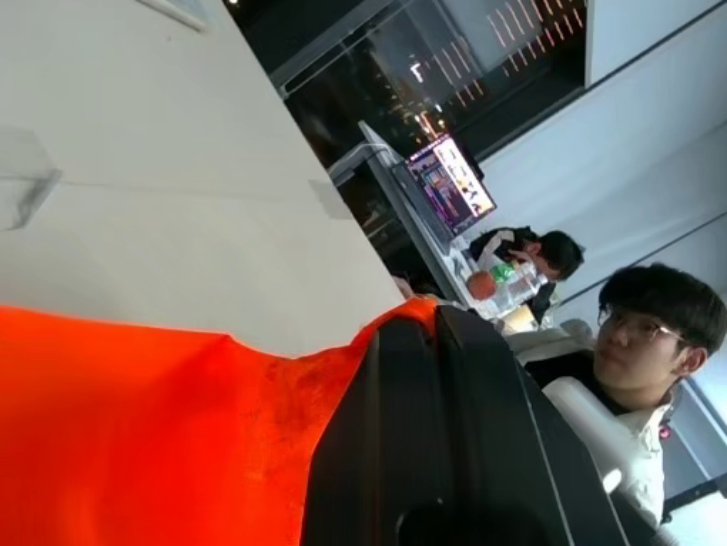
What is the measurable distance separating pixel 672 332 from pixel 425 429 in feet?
3.323

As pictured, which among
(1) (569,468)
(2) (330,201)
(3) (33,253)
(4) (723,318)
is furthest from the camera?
(4) (723,318)

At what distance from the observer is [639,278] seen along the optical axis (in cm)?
97.3

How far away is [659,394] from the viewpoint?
97.8cm

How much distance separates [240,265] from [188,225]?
48 millimetres

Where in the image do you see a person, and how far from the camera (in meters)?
[640,347], 0.941 meters

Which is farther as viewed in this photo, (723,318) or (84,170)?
(723,318)

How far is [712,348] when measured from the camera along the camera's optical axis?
946mm

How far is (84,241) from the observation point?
10.69 inches

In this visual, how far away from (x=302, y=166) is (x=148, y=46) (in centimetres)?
24.2

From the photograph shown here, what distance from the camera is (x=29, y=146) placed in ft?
0.899

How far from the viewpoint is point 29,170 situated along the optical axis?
0.870ft

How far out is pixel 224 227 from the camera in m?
0.411

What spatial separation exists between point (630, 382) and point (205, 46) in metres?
0.849

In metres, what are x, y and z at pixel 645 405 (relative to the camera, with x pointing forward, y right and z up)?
(0.988, 0.506, -0.239)

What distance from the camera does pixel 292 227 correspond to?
1.752ft

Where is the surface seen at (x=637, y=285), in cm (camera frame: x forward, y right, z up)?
(96.6, 47.8, -2.2)

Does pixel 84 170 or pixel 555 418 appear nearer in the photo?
pixel 555 418
